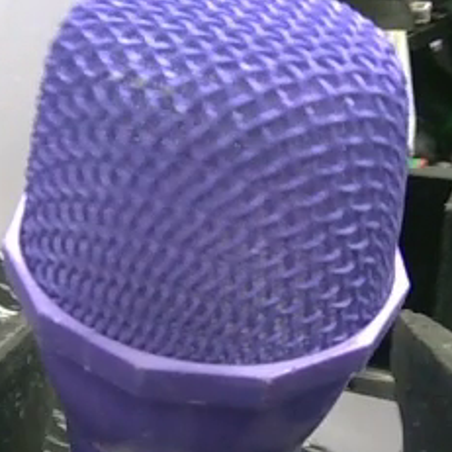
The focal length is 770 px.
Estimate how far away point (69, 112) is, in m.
0.086
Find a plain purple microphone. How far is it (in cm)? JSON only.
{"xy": [202, 261], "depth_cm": 8.6}
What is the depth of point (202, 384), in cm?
8.9
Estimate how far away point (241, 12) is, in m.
0.089
